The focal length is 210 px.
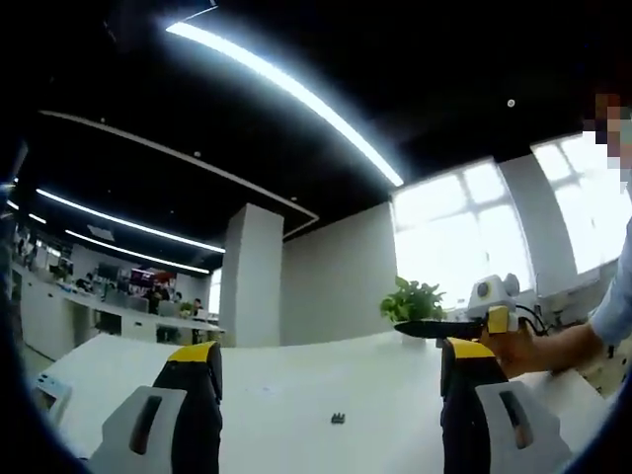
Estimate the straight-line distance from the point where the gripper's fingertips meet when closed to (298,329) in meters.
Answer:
3.629

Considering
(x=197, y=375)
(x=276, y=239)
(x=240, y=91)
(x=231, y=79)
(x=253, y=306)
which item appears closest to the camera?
(x=197, y=375)

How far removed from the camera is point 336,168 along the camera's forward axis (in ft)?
8.550

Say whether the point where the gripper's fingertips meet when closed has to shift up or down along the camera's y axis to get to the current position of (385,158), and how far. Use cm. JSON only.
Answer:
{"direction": "up", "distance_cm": 105.7}

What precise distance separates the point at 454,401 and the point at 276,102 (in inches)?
89.35

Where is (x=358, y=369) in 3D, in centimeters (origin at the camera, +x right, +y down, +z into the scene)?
(10.4, 37.2, 55.6)

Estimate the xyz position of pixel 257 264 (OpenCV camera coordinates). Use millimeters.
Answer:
(-1016, 244, 3033)

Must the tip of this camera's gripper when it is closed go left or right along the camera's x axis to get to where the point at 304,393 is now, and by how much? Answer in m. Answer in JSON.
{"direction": "left", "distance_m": 0.040}

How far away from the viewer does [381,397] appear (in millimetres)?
323

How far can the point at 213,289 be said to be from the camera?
5378mm

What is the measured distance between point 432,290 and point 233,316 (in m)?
2.556

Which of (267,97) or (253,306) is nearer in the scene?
(267,97)

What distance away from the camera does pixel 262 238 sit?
320.2cm

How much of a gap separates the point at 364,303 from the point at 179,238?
4.435m

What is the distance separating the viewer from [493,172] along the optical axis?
1.785 metres

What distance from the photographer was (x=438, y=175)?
2341 mm

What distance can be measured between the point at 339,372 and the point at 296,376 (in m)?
0.128

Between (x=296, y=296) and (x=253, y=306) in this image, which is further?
(x=296, y=296)

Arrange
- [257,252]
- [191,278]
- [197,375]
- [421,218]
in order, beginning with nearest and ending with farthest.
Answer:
[197,375] < [421,218] < [257,252] < [191,278]

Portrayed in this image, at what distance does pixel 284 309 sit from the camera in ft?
12.562

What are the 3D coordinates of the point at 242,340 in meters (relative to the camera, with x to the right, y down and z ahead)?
(-1.132, 1.268, 2.521)

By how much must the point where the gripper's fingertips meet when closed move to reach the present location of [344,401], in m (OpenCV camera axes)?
(0.040, 0.244, 0.198)

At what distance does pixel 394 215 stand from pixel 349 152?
41.25 inches

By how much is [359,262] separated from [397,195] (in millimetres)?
1100

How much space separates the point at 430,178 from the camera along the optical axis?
2424mm

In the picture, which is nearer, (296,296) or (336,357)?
(336,357)

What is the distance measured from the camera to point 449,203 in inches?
85.84
